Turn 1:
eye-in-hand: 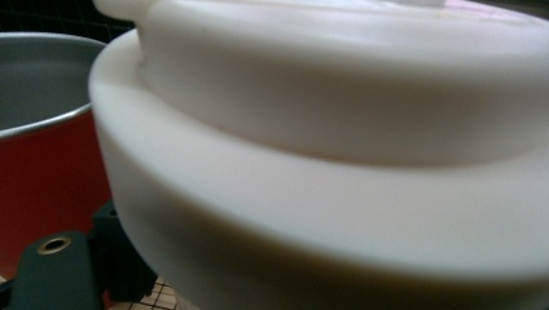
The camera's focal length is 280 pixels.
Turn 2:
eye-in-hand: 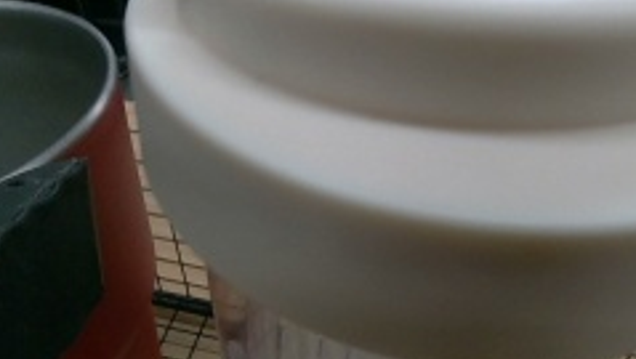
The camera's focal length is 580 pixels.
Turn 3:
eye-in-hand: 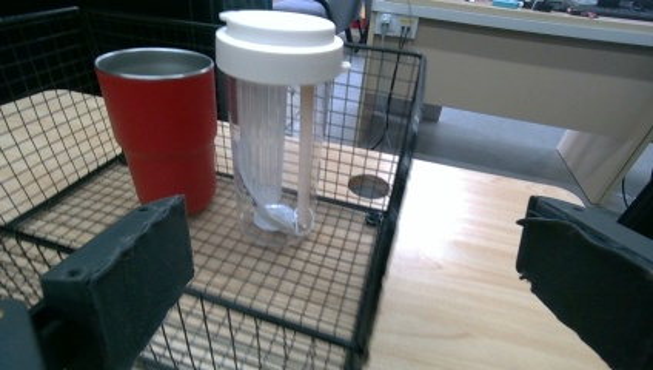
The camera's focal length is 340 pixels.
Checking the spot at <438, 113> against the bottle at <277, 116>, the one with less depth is the bottle at <277, 116>.
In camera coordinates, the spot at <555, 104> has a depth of 1411 mm.
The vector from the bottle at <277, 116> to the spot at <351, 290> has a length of 149 mm.
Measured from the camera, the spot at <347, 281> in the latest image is 277 mm away.
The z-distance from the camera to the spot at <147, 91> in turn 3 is 237 mm.
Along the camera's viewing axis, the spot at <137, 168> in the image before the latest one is 131 mm out.
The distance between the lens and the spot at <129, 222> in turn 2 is 127 mm.
